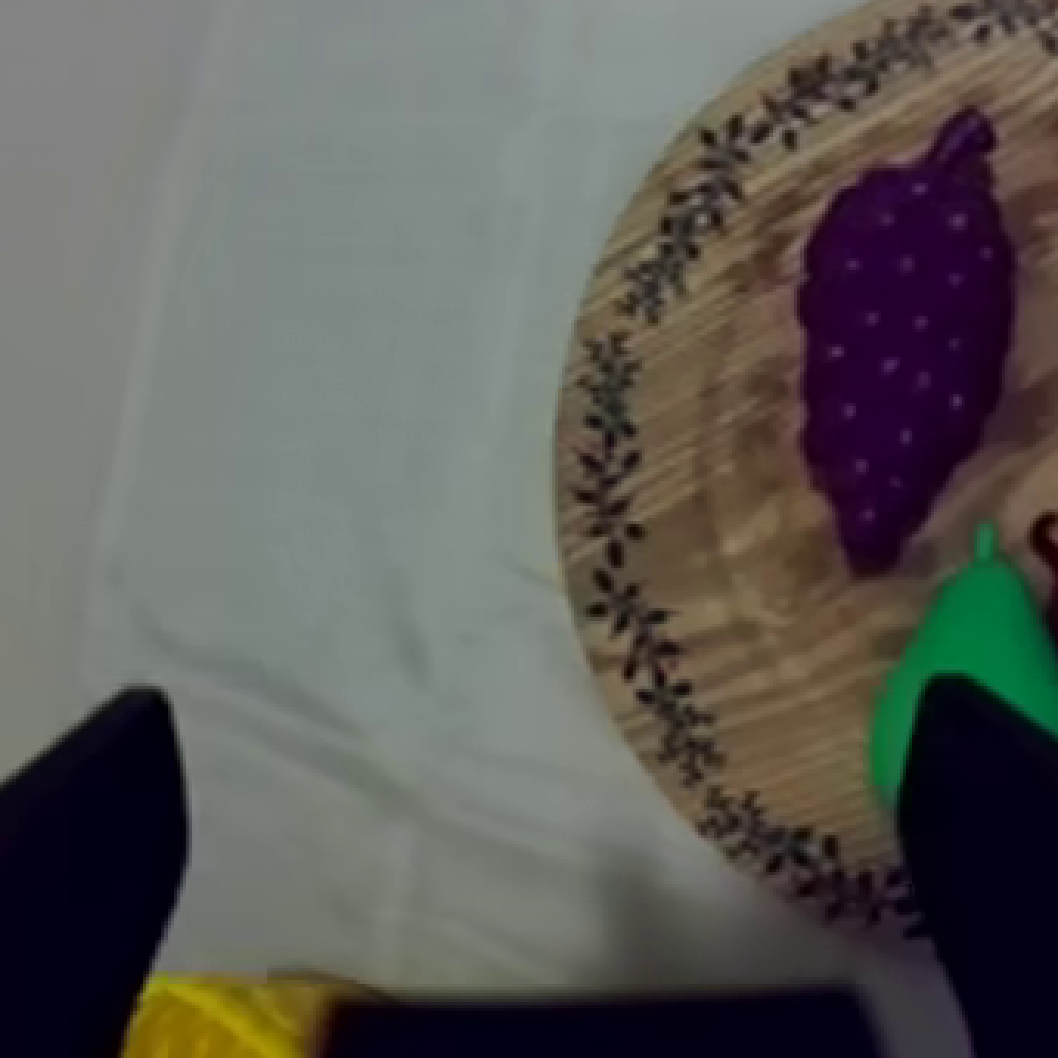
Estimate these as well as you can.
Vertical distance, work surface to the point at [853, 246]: 5.2 cm.
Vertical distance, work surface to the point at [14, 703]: 3.0 cm.
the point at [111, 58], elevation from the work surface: 5.0 cm.
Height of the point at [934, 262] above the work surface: 5.3 cm.
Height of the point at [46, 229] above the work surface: 6.2 cm.
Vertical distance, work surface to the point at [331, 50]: 0.0 cm.
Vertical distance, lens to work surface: 39.3 cm.
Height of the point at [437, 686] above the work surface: 0.0 cm.
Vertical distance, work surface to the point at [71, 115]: 6.4 cm.
